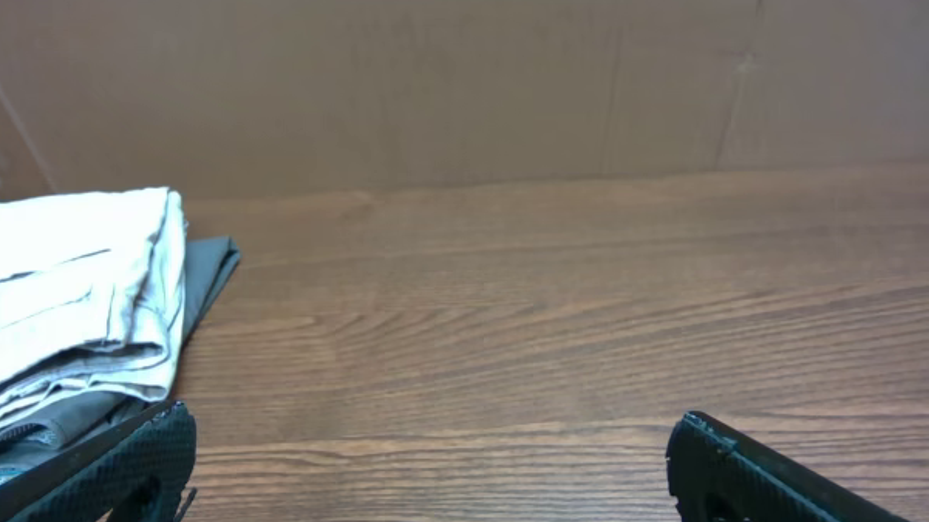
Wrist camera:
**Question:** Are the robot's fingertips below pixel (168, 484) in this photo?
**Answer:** no

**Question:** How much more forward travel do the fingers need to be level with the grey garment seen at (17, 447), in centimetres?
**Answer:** 11.9 centimetres

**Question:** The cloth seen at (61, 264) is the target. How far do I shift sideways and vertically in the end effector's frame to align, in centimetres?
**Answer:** 26.6 centimetres to the left, then 9.1 centimetres down

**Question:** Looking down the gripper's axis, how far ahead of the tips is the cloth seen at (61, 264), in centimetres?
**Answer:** 24.2 centimetres

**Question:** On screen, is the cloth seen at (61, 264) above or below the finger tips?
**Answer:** above

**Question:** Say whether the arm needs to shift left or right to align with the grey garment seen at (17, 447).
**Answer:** left

